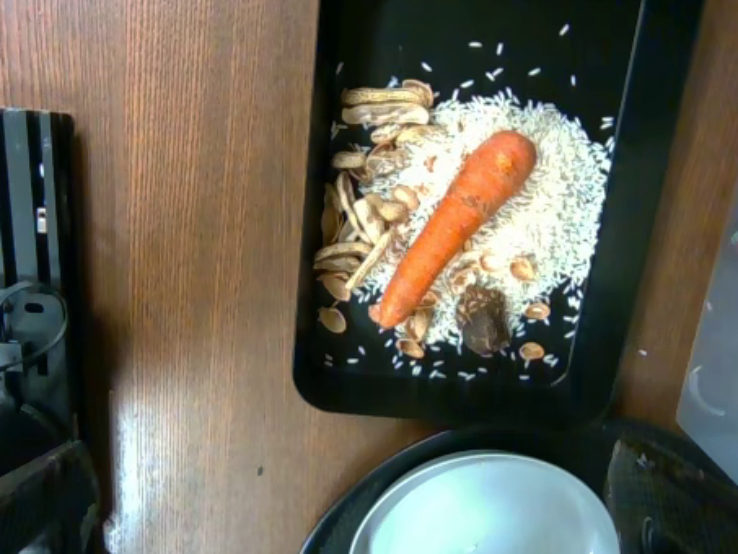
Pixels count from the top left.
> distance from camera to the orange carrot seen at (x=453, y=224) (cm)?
~29.6 centimeters
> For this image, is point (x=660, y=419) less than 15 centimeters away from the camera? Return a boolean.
false
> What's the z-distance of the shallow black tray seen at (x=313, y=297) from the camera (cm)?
~33.2 centimeters
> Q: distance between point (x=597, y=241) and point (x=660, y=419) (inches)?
~5.4 inches
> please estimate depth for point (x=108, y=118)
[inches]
~12.0 inches
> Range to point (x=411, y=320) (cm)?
~33.0 centimeters
